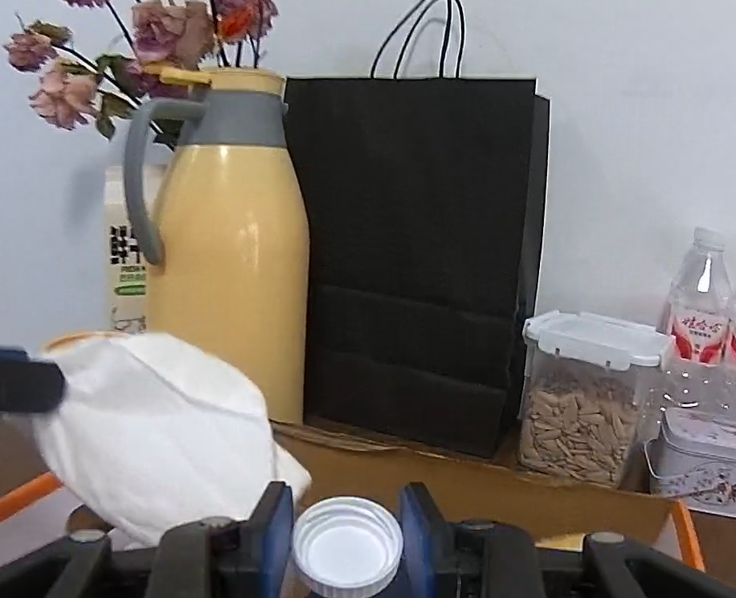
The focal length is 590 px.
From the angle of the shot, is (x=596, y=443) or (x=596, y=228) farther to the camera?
(x=596, y=228)

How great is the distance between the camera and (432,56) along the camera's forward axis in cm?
59.7

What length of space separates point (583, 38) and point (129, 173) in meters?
0.440

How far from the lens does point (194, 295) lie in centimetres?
44.5

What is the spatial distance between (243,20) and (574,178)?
1.120 feet

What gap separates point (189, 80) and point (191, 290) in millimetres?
163

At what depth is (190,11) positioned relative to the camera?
1.605 feet

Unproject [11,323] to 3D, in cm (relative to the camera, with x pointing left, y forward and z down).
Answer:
(65.3, 96.1, 3.2)

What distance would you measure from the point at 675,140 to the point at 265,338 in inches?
16.73

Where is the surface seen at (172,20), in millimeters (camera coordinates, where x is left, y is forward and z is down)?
(169, 471, -251)

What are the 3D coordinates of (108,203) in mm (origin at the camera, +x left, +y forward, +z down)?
(258, 557, -100)

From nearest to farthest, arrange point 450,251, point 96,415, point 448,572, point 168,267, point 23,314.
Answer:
point 448,572 → point 96,415 → point 168,267 → point 450,251 → point 23,314

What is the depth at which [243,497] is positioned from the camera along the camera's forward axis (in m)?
0.196

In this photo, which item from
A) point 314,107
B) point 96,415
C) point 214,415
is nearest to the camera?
point 96,415

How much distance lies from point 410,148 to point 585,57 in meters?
0.211

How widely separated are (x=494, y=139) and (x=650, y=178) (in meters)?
0.179

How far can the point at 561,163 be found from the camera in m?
0.564

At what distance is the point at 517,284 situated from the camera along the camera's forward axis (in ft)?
1.578

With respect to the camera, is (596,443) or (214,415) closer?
(214,415)

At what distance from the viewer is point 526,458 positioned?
19.33 inches

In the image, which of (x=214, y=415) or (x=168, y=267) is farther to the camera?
(x=168, y=267)

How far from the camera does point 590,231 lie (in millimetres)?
562

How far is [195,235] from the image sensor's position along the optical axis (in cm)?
43.7
